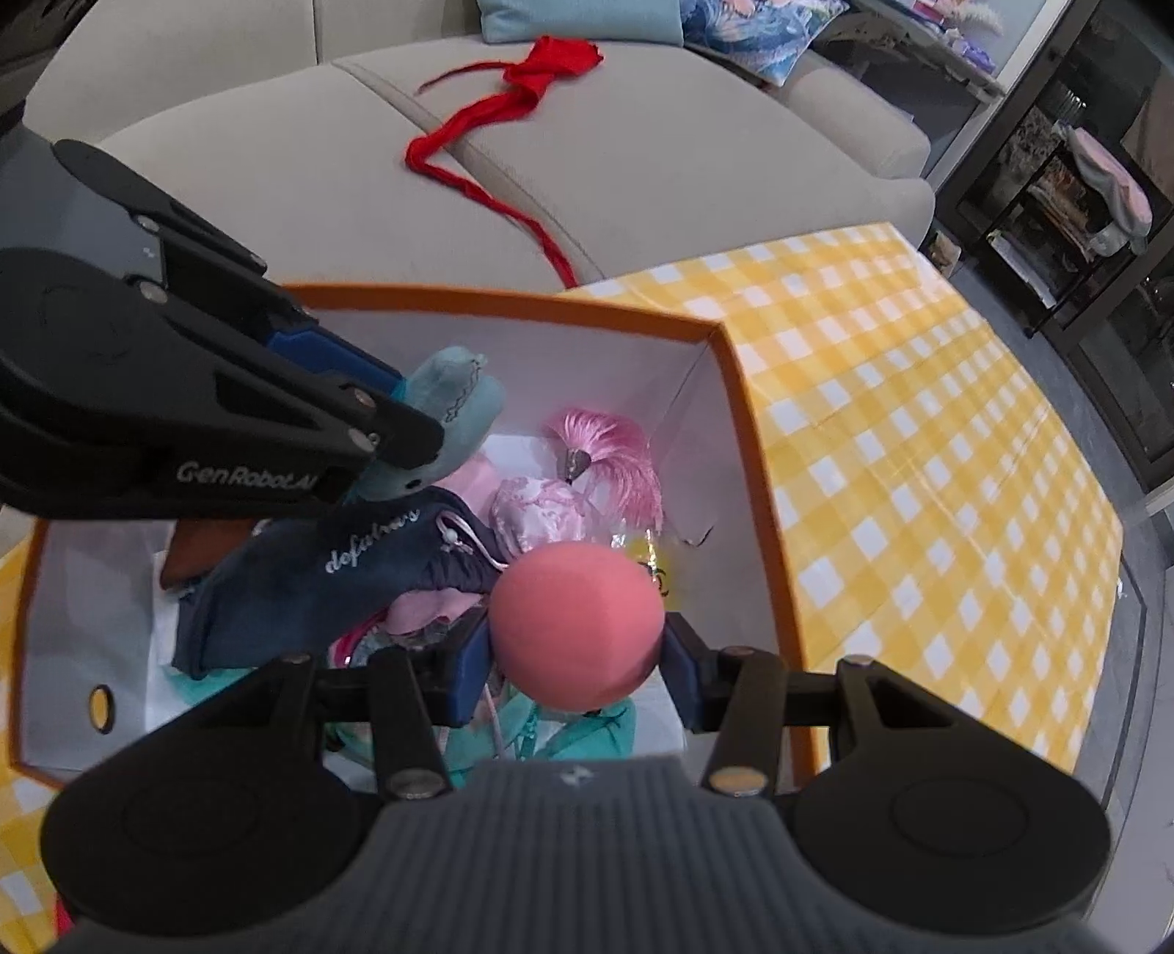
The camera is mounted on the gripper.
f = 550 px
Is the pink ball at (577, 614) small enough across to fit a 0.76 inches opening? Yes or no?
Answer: no
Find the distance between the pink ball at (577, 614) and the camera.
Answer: 13.0 centimetres
